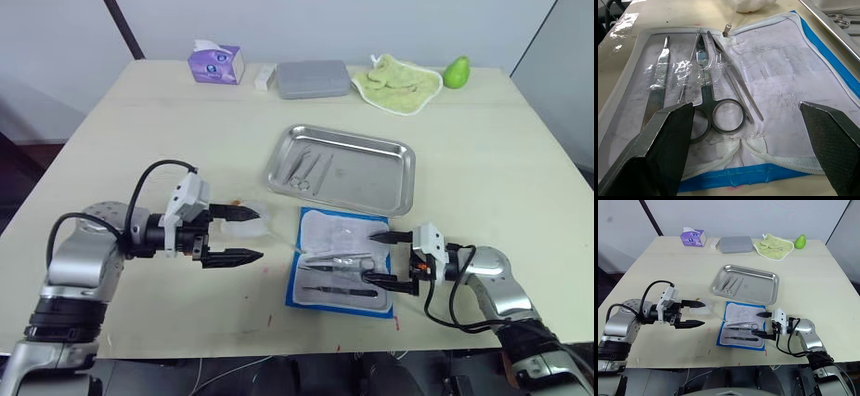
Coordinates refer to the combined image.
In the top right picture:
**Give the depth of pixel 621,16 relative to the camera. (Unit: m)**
About 0.219 m from the camera.

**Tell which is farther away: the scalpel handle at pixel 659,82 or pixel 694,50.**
I think pixel 694,50.

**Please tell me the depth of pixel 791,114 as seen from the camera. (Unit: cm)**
9.9 cm or so.

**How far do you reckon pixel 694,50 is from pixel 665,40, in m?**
They're about 0.033 m apart.

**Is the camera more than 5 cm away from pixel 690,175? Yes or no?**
yes

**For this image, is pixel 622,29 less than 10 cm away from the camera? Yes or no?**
no

